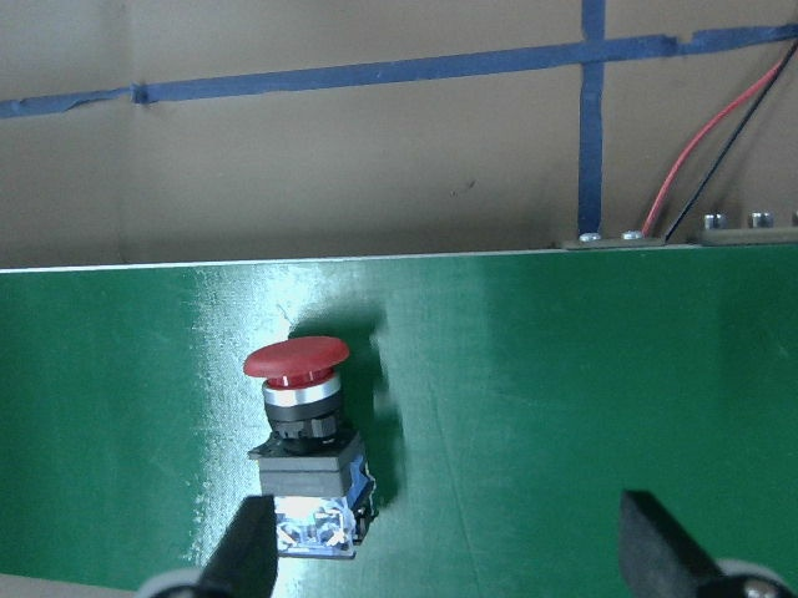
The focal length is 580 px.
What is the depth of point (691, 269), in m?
0.20
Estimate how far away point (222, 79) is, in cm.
30.7
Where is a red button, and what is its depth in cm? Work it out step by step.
Pixel: (294, 361)
Endpoints: (245, 372), (348, 353)
Apparent size = √((348 − 245)² + (372 − 353)²) = 105 px
True size ≈ 3.9 cm
Depth = focal length × true size ÷ apparent size = 580 × 3.9 ÷ 105 = 21.5 cm
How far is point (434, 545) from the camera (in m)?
0.23
